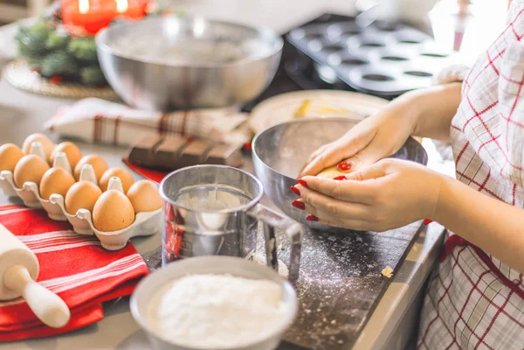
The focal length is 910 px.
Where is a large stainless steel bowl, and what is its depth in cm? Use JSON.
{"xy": [187, 70], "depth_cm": 132.0}
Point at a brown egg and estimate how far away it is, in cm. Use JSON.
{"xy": [113, 212], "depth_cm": 105.5}
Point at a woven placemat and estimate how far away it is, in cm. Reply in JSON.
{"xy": [48, 88], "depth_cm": 147.9}
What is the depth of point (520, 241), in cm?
98.8
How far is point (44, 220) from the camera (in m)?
1.12
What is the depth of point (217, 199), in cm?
104.3
